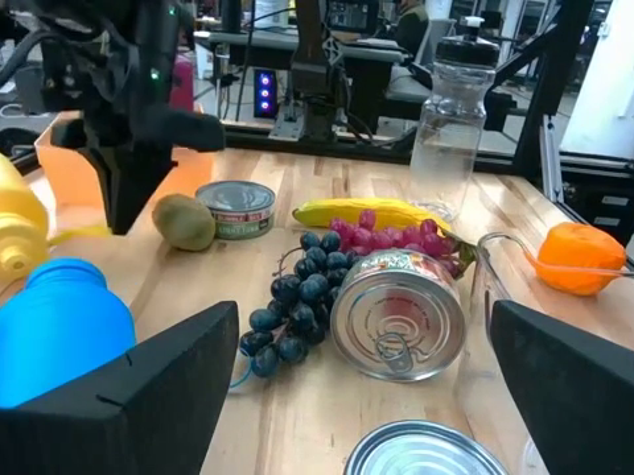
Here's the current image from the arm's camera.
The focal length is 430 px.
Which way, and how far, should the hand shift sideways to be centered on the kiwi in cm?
left by 14.4 centimeters

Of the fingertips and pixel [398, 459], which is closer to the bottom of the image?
pixel [398, 459]

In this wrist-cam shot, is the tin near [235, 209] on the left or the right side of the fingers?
left

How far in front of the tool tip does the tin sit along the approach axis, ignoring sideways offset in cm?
31.5 centimeters

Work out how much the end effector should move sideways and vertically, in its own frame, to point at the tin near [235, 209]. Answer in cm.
left by 10.4 centimeters / down by 5.9 centimeters

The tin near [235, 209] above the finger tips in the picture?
yes

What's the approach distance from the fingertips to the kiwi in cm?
27.6 centimeters

